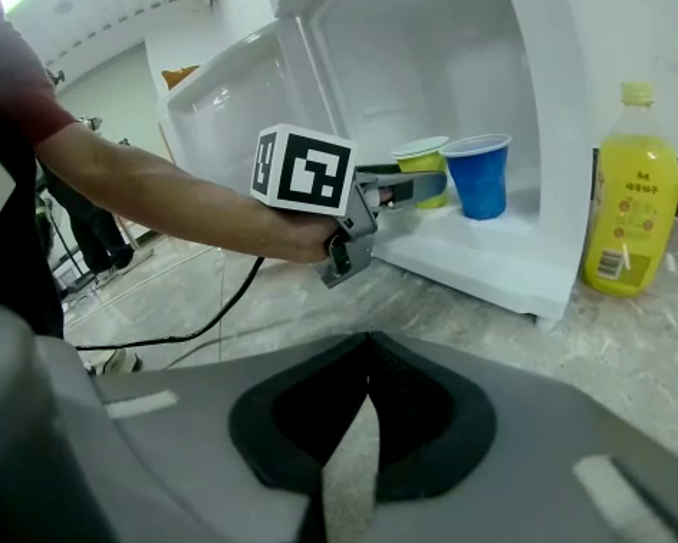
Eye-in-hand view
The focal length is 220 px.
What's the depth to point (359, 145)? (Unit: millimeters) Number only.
278

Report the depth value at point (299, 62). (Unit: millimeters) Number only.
218

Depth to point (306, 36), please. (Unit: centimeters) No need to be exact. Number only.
19

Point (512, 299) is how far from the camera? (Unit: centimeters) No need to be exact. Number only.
17

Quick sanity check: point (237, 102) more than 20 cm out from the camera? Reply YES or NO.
YES.

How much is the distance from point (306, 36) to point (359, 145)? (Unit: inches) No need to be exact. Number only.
7

